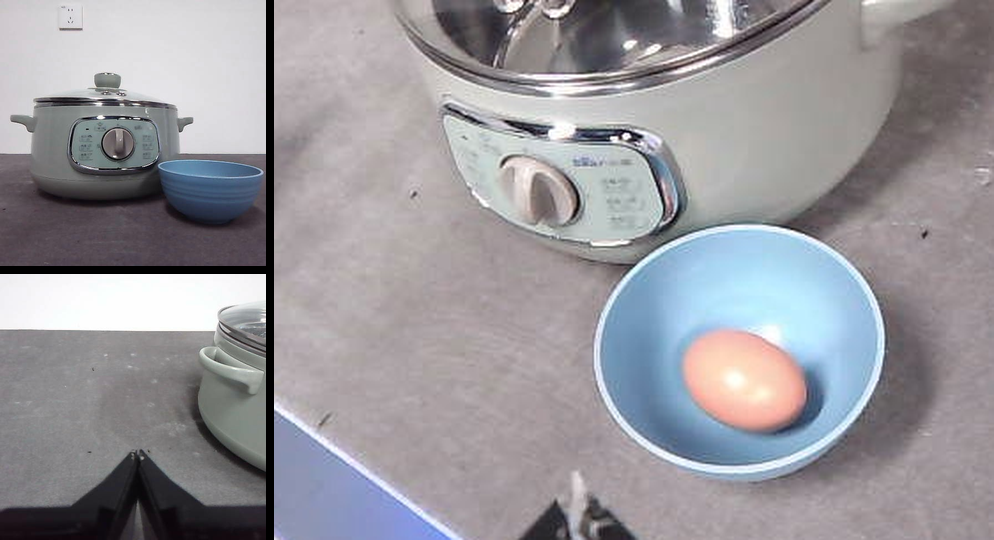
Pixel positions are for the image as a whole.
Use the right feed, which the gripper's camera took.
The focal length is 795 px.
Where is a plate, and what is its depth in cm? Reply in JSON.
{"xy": [664, 313], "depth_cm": 38.1}
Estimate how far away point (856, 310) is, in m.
0.34
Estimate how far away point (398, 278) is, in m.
0.47
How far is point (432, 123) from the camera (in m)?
0.53
